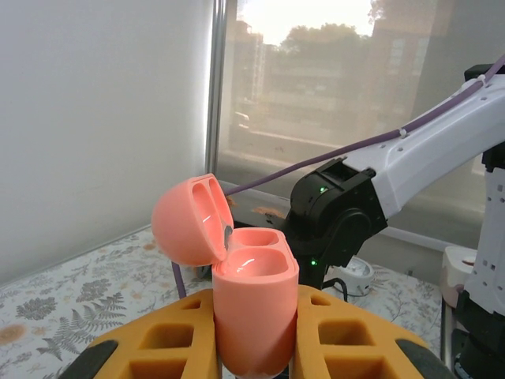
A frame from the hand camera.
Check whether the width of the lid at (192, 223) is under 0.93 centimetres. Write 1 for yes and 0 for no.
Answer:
0
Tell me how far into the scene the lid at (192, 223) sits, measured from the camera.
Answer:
The photo places the lid at (192, 223) at a depth of 6.8 centimetres.
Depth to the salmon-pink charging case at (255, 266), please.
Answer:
The distance between the lens and the salmon-pink charging case at (255, 266) is 7.6 centimetres.
